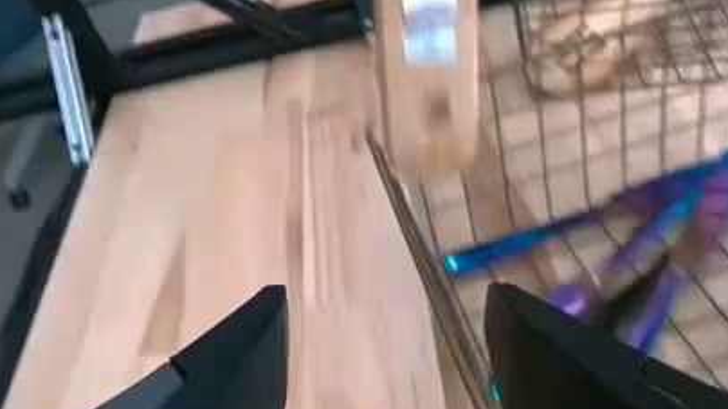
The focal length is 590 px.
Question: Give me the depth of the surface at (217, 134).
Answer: 58.3 cm

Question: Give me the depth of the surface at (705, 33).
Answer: 52.5 cm

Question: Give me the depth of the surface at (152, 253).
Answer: 48.7 cm

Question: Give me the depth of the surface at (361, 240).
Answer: 44.9 cm

